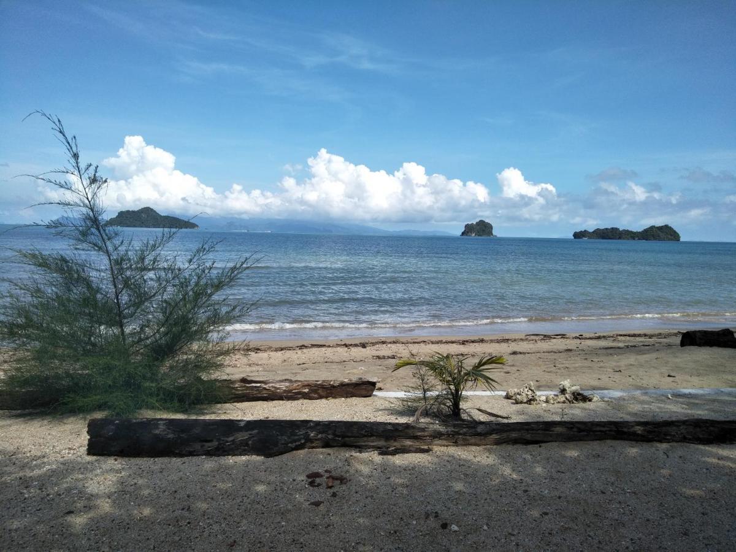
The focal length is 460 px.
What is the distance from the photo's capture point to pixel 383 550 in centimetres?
300

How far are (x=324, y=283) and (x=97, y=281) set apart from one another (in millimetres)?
20831

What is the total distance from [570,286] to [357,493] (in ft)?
88.1

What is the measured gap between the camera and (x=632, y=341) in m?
12.7

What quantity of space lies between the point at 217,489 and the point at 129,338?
103 inches

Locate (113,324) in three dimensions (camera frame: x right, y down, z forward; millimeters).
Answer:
(-2961, 568, 5391)

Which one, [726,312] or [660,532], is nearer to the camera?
[660,532]

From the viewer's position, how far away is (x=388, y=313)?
18125mm

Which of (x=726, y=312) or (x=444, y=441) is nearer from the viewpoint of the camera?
(x=444, y=441)

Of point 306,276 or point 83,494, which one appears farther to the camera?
point 306,276

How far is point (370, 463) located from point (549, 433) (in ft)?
5.82

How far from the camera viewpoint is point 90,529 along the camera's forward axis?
3.15 m

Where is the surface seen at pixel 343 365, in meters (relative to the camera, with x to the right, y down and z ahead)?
(-0.51, 1.87, 9.67)

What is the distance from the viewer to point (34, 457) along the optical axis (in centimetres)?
416

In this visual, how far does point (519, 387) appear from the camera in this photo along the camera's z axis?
7.06m

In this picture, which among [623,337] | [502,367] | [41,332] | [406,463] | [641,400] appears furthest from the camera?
[623,337]

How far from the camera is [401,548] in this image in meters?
3.02

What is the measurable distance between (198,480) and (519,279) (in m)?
29.9

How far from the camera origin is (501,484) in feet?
12.5

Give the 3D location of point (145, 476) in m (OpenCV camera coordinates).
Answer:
(-1.83, 1.65, 3.80)

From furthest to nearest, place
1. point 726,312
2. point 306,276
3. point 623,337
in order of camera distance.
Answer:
point 306,276
point 726,312
point 623,337

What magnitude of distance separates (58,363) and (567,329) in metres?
14.9

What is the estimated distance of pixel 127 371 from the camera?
5.09 m
